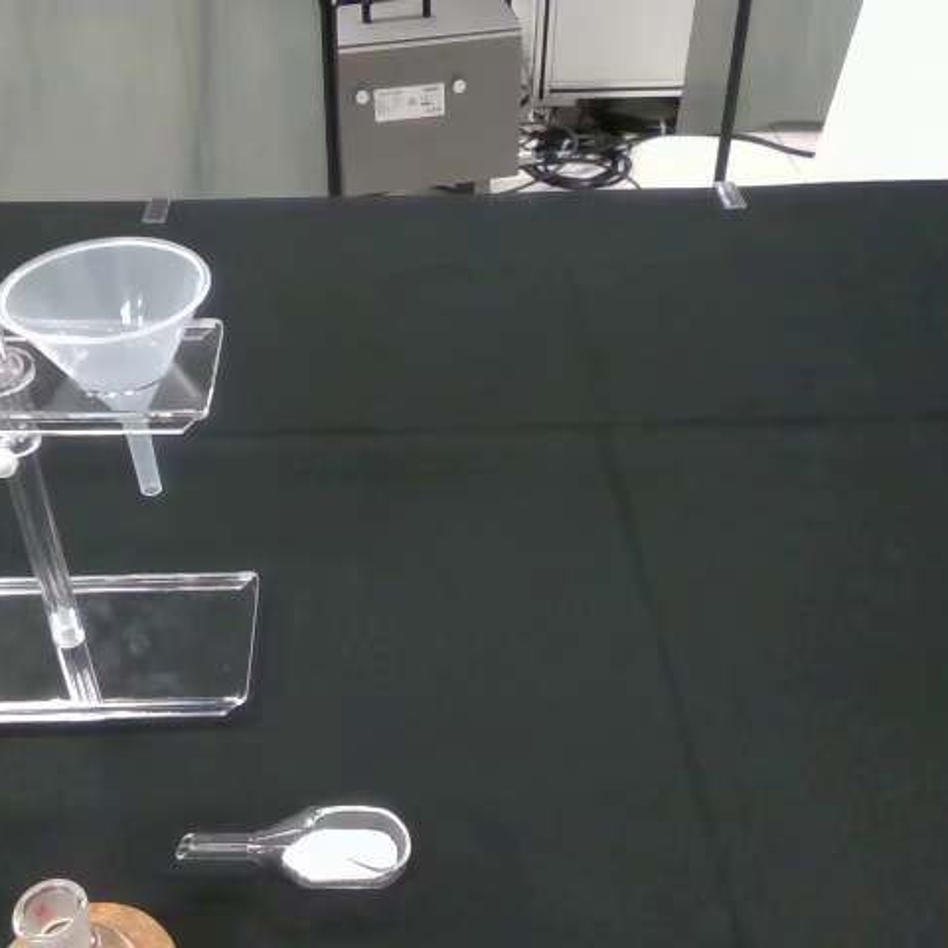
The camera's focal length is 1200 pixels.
Edge to edge, the funnel spans 8 cm.
From the viewpoint of this photo, the funnel is 54 cm away.
